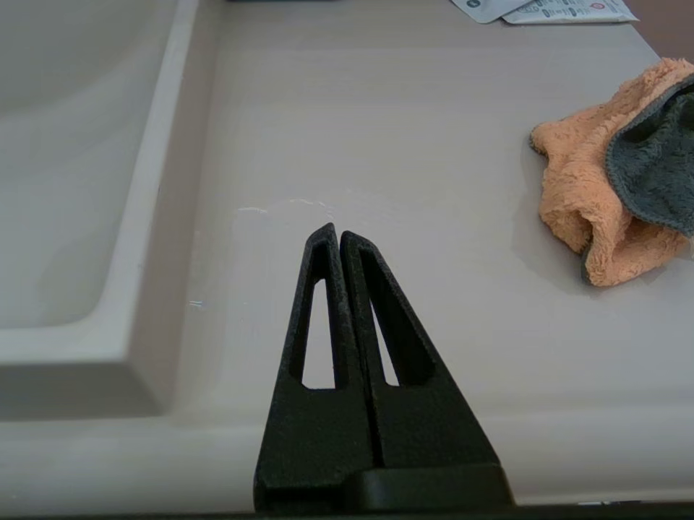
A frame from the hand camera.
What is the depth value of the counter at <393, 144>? 12.8 inches
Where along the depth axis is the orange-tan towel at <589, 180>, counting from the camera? 10.4 inches
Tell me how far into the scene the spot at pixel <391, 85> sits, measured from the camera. 14.2 inches
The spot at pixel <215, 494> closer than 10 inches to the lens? yes
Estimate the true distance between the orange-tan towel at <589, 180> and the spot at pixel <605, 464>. 5.7 inches
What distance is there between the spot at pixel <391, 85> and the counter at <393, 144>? 2.5 inches
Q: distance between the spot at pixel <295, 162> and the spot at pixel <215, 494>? 8.1 inches
